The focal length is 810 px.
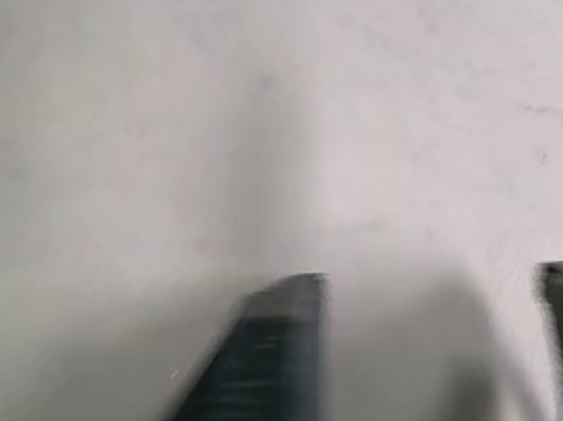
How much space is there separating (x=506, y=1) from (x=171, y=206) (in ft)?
0.23

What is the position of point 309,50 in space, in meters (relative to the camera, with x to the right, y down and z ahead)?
(0.005, -0.025, 0.127)

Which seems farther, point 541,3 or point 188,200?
point 541,3

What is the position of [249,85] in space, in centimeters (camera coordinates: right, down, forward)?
(-0.5, -1.9, 12.2)

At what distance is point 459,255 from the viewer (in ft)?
0.39

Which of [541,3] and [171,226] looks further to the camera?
[541,3]

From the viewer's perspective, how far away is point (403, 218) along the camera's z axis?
120 millimetres

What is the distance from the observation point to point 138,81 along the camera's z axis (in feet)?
0.39

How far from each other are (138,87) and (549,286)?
0.07 meters

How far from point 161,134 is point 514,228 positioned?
2.17 inches

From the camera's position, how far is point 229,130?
119 millimetres

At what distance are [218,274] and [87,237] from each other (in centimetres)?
1.8

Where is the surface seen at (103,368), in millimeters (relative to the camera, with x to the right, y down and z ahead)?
(-21, 19, 101)

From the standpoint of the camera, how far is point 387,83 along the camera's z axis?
0.422 feet

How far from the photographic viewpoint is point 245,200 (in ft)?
0.38

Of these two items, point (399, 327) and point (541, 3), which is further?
point (541, 3)

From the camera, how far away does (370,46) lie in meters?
0.13

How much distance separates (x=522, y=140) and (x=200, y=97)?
0.05 meters

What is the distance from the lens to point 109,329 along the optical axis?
0.339 ft

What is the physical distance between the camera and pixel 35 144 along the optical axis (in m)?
0.11
